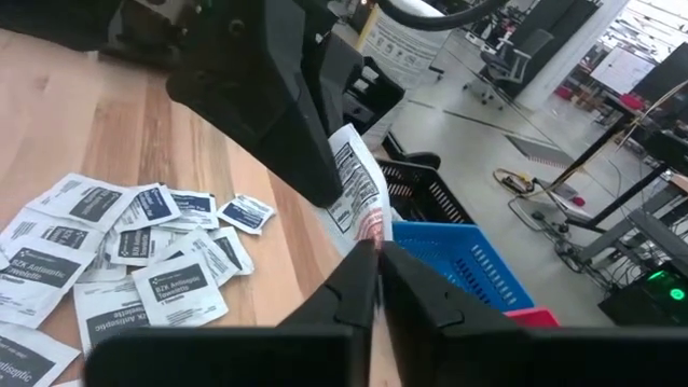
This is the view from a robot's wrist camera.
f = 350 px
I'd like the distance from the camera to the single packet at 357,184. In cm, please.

Roughly 13 centimetres

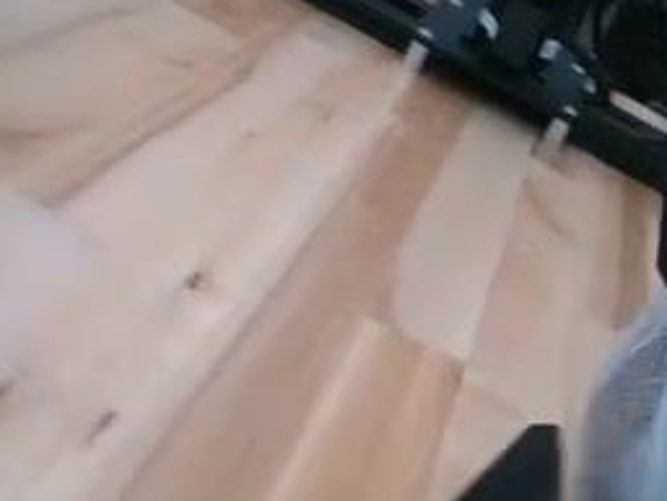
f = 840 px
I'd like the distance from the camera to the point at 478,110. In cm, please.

Roughly 56 centimetres

